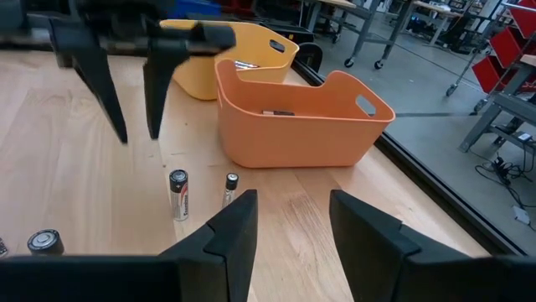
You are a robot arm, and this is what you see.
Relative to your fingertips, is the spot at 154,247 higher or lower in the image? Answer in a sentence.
In the image, the spot at 154,247 appears lower than the fingertips.
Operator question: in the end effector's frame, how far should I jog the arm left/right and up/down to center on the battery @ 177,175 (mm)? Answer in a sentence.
The alignment correction needed for the battery @ 177,175 in the gripper's own frame is 82 millimeters left and 36 millimeters down.
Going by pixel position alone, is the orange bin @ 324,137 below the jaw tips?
No.
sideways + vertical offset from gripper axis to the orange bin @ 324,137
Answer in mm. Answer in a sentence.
The sideways and vertical offset from the gripper's axis to the orange bin @ 324,137 is 47 millimeters right and 32 millimeters down.
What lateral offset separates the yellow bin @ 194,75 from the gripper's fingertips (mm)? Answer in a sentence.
The lateral offset of the yellow bin @ 194,75 from the gripper fingertips is 115 millimeters left.
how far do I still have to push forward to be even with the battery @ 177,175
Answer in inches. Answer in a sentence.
The along-axis distance from the fingertips to the battery @ 177,175 works out to 3.8 inches.
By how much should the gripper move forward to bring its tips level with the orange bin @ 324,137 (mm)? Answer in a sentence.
The approach depth from the fingertips to the orange bin @ 324,137 is about 182 millimeters.
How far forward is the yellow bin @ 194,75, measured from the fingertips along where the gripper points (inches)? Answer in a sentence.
The yellow bin @ 194,75 lies ahead of the gripper tips, along the gripper axis, by 11.5 inches.
